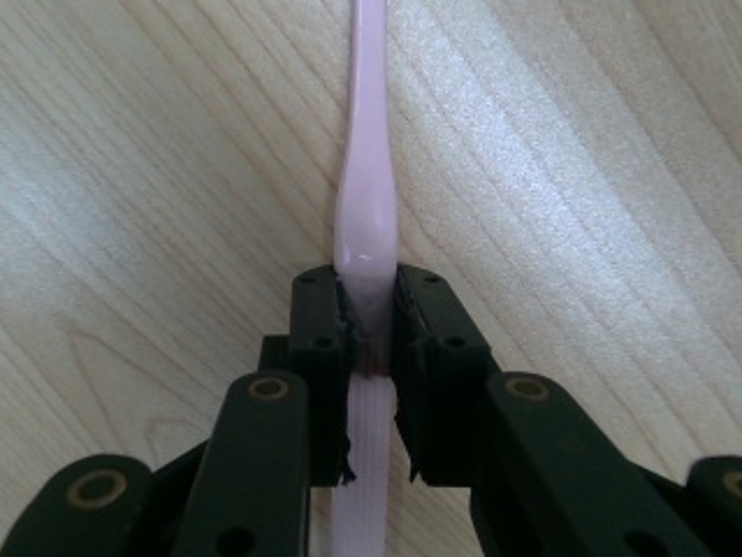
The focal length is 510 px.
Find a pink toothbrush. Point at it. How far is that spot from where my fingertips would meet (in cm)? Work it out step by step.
Where the fingertips would meet: pixel (361, 307), depth ≈ 11.2 cm
Pink toothbrush: pixel (365, 196), depth ≈ 8.6 cm
Forward = object depth − fingertip depth = 8.6 − 11.2 = -2.6 cm
Right of the fingertips ≈ -0.1 cm
Down from the fingertips ≈ -2.0 cm
Distance = √(forward² + right² + down²) = √((-2.6)² + (-0.1)² + (-2.0)²) = 3.3 cm
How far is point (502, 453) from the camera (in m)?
0.06
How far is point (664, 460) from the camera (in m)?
0.12
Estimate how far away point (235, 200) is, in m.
0.11
